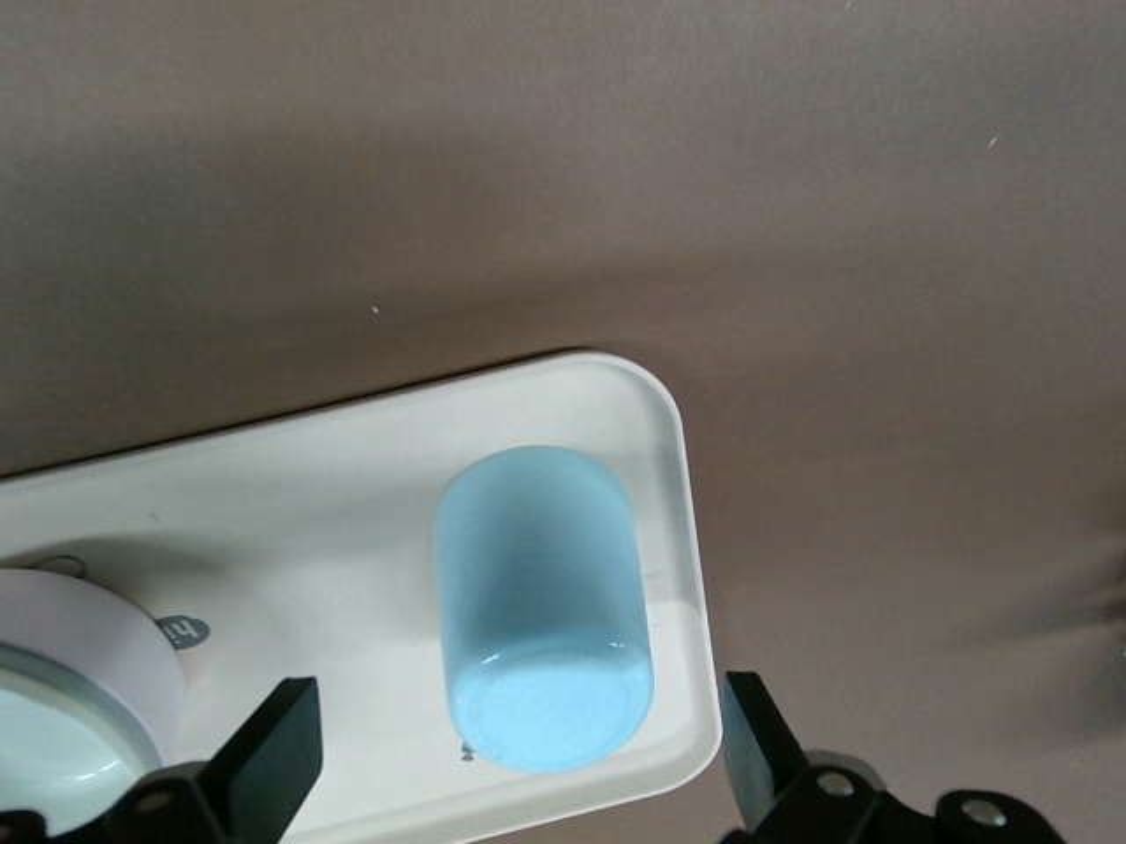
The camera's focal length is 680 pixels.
Looking at this photo, what's the depth of the cup?
~178 millimeters
What's the physical length of the cup?
~103 millimeters
Please tell me the depth of the white bowl as seen from the camera.
~192 millimeters
Teleop here, how wide is the cup so I can set the jaws?
~59 millimeters
